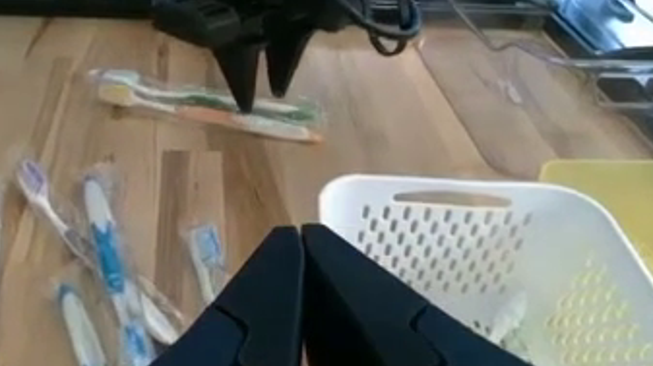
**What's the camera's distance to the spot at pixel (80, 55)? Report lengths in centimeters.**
54.6 cm

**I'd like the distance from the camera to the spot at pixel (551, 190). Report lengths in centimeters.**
34.5 cm

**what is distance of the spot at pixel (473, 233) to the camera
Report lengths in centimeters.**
35.4 cm

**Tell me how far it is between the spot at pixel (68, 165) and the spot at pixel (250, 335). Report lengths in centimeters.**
40.2 cm

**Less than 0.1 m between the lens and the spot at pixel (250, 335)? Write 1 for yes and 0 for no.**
1

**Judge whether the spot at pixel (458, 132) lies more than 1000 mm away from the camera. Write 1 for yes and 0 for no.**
0

